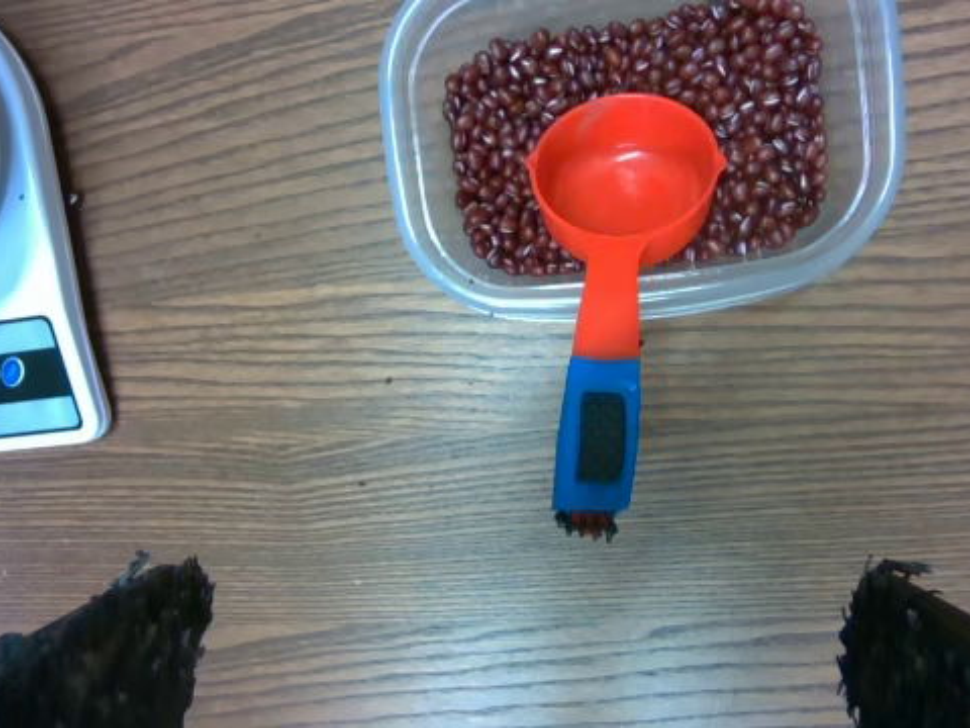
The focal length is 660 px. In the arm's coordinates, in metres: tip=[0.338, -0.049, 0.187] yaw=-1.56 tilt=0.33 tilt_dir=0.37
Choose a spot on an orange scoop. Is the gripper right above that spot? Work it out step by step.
Orange scoop: pixel (605, 304)
Where the gripper would land: (575, 441)
Error right in the image ≈ 0.007 m
Error up in the image ≈ 0.038 m
Image right, in the arm's axes = (cos(yaw), sin(yaw)) = (cos(-1.56), sin(-1.56)) = (0.011, -1.000)
Image up, in the arm's axes = (-sin(yaw), cos(yaw)) = (1.000, 0.011)
Move = error right × image right + error up × image up = 0.007 × (0.011, -1.000) + 0.038 × (1.000, 0.011) = (0.038, -0.007) m
New position = tip + move = (0.338, -0.049) + (0.038, -0.007) = (0.376, -0.056) m
Length of the move = √(0.038² + (-0.007)²) = 0.039 m
Lined up (within 0.02 m)? 0.039 ≥ 0.02, so no
